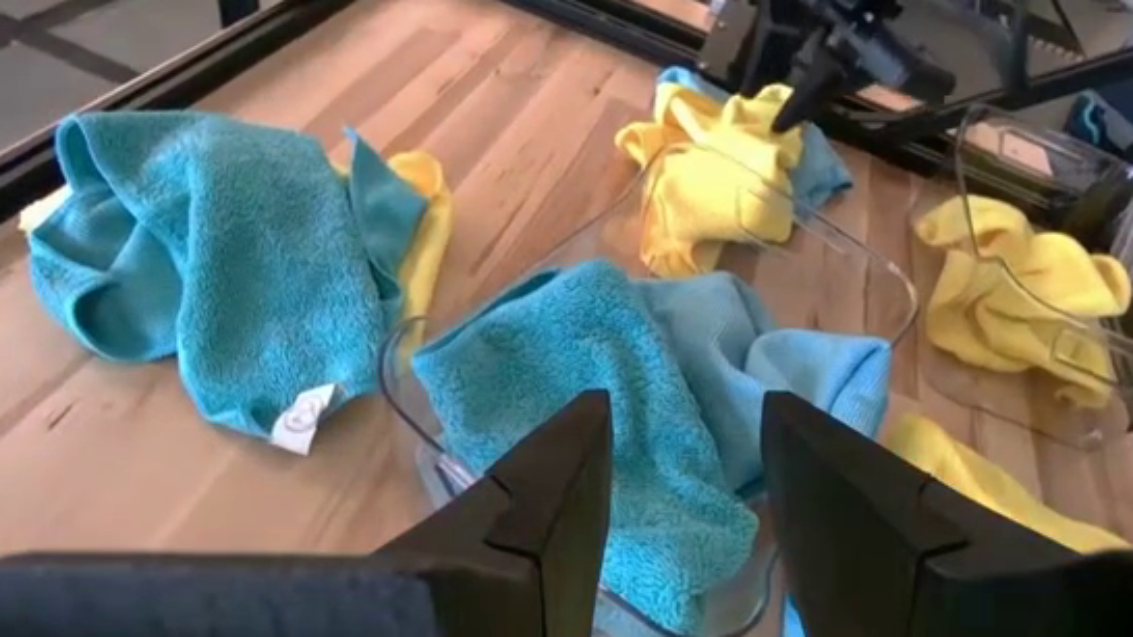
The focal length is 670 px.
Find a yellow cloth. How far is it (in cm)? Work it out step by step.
Location: (990, 322)
Endpoints: (991, 367), (1041, 233)
Apparent size = √((1041 − 991)² + (367 − 233)²) = 143 px
Physical size ≈ 11.3 cm
Distance = focal length × physical size / apparent size = 670 × 11.3 / 143 = 52.9 cm
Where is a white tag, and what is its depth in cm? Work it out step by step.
Location: (293, 426)
Endpoints: (285, 450), (313, 389)
Apparent size = √((313 − 285)² + (450 − 389)²) = 67 px
Physical size ≈ 3.0 cm
Distance = focal length × physical size / apparent size = 670 × 3.0 / 67 = 30.0 cm
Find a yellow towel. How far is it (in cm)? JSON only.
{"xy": [916, 438], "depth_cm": 34.3}
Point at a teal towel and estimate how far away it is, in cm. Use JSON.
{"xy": [216, 260], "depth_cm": 32.8}
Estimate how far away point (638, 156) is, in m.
0.53
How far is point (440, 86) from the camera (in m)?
0.55
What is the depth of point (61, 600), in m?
0.04
